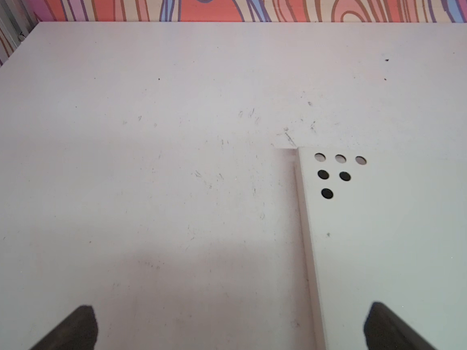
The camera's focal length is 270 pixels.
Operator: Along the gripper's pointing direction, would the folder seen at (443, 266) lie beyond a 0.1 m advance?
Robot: No.
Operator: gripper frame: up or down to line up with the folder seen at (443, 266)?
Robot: Down.
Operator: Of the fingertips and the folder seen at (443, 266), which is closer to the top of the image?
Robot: The folder seen at (443, 266).
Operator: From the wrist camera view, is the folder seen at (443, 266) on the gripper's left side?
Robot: No.
